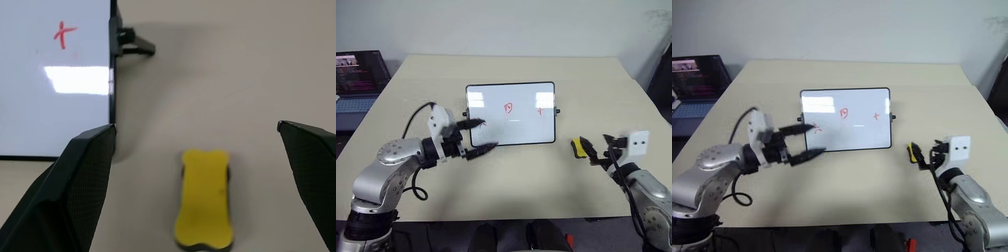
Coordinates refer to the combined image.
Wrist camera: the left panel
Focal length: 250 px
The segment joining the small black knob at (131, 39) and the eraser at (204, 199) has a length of 6in.
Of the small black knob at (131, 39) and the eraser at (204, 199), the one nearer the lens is the eraser.
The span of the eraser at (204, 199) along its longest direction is 3in.
